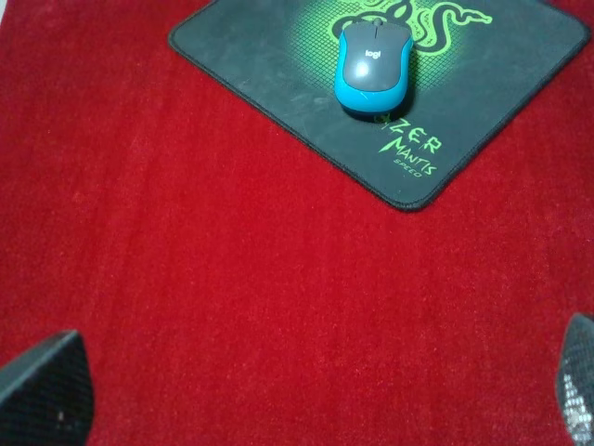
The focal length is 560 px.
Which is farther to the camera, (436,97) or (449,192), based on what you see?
(436,97)

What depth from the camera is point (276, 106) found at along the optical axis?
448 millimetres

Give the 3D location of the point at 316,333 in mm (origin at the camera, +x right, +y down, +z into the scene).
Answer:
(9, 67, 355)

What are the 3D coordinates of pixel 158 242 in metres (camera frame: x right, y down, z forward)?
(-0.100, 0.011, 0.392)

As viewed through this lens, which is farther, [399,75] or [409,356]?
[399,75]

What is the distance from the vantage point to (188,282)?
1.232ft

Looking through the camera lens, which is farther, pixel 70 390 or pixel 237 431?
pixel 237 431

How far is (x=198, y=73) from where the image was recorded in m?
0.470

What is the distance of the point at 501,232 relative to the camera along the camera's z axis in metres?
0.386

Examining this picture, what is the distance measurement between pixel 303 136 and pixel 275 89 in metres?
0.052

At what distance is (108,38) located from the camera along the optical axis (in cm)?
49.5

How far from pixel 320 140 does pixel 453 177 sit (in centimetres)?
10.2

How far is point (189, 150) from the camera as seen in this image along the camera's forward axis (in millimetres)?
431

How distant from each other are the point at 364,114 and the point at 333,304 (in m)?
0.155

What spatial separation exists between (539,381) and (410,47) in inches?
14.82

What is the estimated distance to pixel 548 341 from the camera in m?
0.345

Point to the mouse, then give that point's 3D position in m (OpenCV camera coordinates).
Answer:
[373,65], at (0.052, -0.119, 0.417)

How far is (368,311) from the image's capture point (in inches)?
14.22
